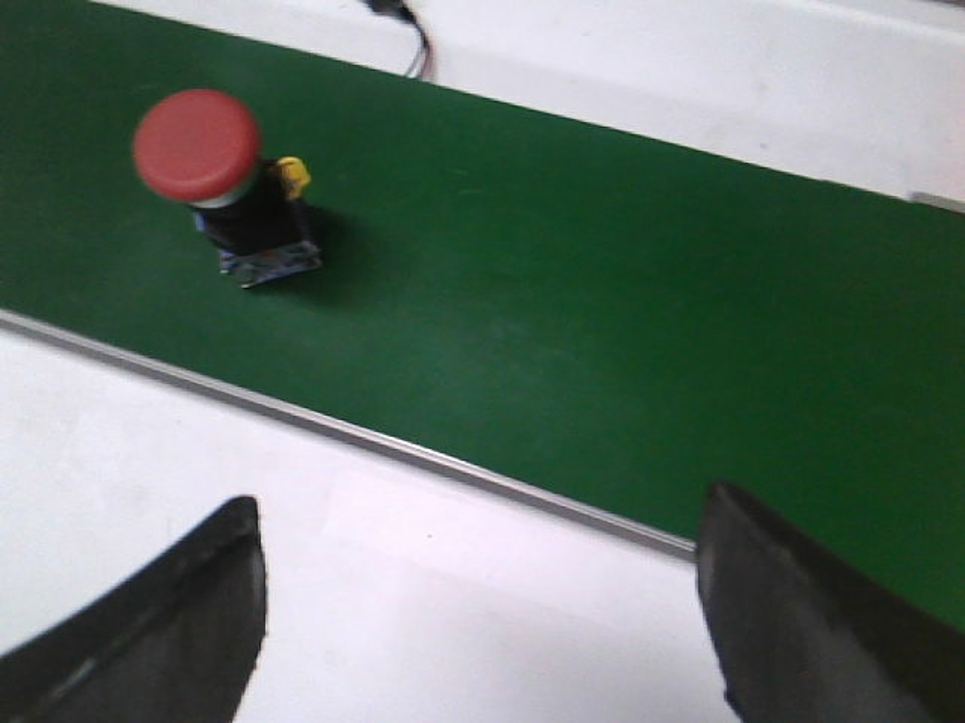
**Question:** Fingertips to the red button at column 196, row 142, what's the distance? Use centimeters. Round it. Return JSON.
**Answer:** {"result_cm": 17}

